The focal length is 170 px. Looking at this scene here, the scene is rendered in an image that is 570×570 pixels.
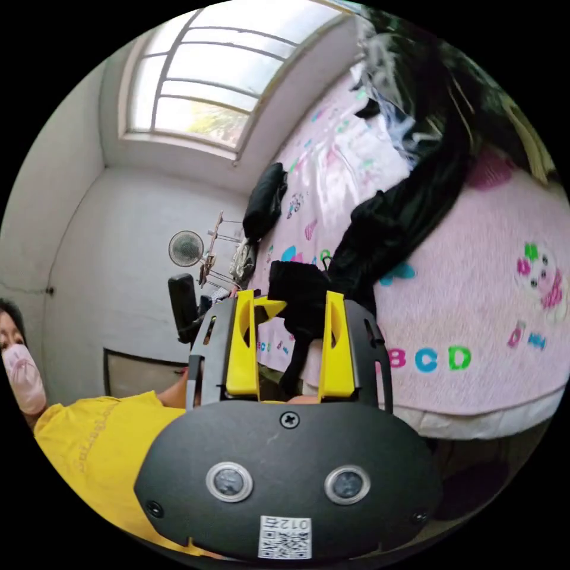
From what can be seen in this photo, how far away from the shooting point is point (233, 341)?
0.077m

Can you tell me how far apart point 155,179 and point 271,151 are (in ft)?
5.342

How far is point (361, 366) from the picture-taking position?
6.7cm

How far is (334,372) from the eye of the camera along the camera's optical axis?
0.065 m

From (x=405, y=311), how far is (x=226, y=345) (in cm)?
25.6

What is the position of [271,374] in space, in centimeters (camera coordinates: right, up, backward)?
(-4.7, -30.1, -54.8)

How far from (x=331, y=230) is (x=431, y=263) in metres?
0.282

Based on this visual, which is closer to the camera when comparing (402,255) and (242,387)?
(242,387)

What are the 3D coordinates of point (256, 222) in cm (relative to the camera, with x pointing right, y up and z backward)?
(-15.6, 37.4, -87.6)

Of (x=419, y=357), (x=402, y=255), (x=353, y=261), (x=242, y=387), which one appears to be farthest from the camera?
(x=353, y=261)

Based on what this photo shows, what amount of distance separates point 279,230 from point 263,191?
0.934 feet

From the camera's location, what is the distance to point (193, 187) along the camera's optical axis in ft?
5.806

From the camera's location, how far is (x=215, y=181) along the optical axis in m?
1.793

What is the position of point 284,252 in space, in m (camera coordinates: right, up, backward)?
(0.000, 0.153, -0.676)

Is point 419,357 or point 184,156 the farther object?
point 184,156

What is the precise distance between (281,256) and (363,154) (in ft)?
1.589

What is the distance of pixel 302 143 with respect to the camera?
835mm

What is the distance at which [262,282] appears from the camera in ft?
2.735

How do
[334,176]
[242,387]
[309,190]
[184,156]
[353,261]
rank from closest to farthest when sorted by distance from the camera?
[242,387] < [353,261] < [334,176] < [309,190] < [184,156]

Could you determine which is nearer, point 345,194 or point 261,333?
point 345,194

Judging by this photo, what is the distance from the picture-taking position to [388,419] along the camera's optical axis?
0.133ft

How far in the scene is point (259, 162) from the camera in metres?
1.533

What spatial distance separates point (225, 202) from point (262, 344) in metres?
1.987
